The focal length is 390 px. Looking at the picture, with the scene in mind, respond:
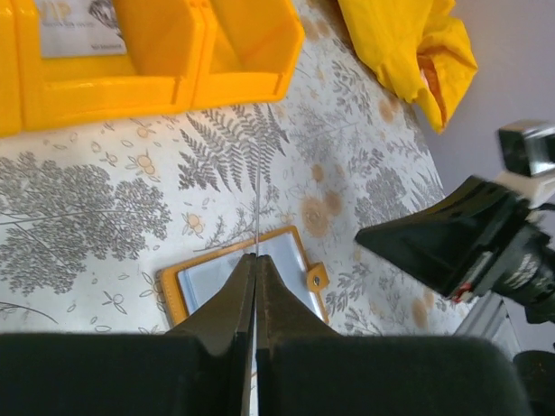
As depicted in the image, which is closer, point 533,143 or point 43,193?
point 43,193

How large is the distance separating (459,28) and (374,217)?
14.96 inches

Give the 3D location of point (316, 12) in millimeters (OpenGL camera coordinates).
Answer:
(53, 273, -543)

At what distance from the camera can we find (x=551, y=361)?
1.404 feet

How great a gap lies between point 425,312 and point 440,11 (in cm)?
48.5

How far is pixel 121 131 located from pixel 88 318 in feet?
0.45

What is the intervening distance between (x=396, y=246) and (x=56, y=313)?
0.835ft

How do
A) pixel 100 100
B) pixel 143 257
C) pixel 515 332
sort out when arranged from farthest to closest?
1. pixel 515 332
2. pixel 143 257
3. pixel 100 100

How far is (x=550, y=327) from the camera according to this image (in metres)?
0.70

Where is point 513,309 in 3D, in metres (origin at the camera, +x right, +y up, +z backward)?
(0.443, -0.192, -0.738)

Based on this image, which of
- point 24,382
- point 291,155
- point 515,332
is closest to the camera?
point 24,382

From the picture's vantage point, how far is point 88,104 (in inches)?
9.19

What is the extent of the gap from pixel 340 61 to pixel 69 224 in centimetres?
44.0

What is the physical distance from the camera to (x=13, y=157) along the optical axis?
0.757ft

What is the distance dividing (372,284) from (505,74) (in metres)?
0.45

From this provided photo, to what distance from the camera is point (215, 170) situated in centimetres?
34.0

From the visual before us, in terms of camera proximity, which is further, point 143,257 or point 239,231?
point 239,231

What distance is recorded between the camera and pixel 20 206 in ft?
0.74

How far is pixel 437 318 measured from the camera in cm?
54.7

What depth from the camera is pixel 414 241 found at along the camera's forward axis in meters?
0.33

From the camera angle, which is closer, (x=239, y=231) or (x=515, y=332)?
(x=239, y=231)

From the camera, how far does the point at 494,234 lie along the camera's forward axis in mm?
314

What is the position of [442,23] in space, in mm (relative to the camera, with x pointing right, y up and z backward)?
(267, 300, -638)
